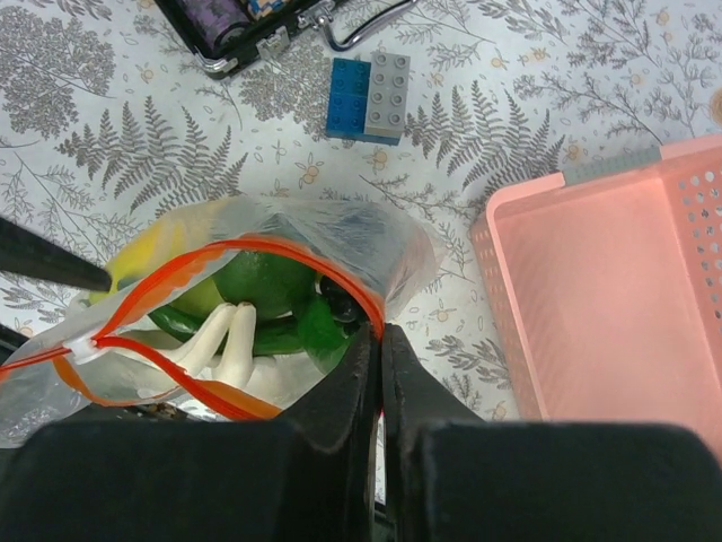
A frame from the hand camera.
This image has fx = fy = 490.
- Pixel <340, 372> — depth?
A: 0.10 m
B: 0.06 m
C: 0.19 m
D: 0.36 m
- A
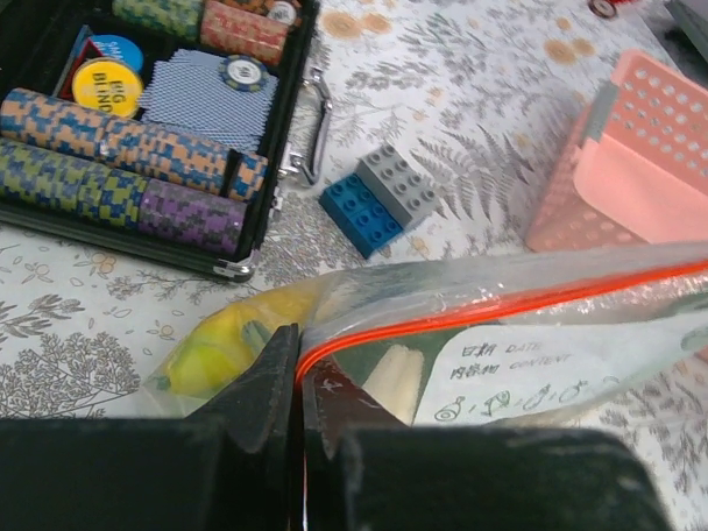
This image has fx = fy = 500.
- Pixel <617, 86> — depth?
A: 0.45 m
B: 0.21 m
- A
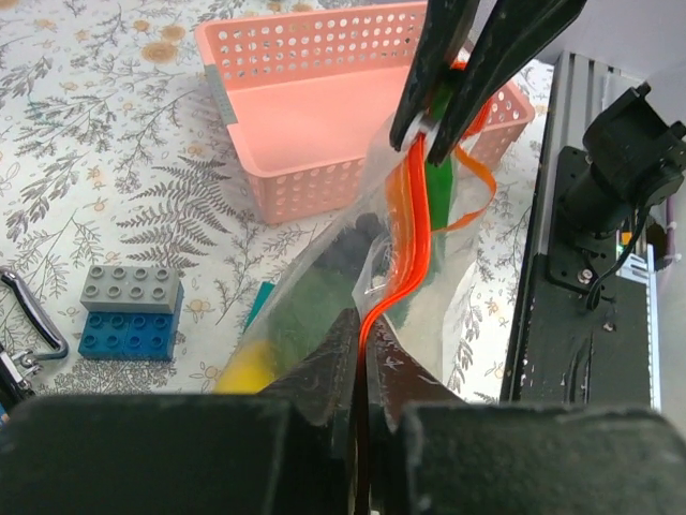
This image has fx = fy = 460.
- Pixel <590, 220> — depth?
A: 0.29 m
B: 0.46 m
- B
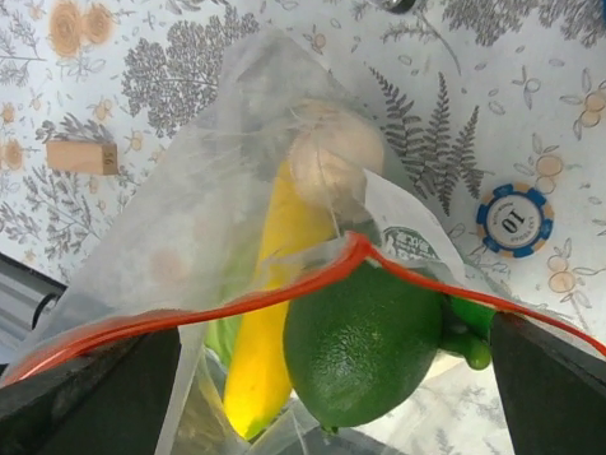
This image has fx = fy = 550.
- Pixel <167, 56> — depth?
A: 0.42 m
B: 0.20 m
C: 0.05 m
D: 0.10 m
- A
